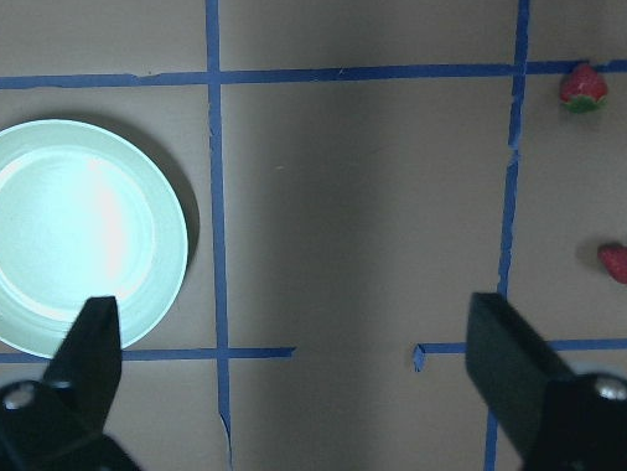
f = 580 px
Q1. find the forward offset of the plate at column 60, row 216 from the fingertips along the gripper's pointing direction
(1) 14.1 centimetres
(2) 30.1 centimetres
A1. 2

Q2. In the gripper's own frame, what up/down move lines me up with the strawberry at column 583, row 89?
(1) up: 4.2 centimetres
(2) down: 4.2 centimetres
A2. 1

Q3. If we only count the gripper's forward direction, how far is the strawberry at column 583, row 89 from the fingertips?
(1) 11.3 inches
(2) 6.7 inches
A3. 1

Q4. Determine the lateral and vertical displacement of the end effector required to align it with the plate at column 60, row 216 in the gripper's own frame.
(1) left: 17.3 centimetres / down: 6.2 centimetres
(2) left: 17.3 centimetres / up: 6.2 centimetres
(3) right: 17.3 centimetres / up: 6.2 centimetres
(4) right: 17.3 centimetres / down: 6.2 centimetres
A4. 1

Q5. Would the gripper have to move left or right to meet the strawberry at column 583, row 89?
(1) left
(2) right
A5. 2

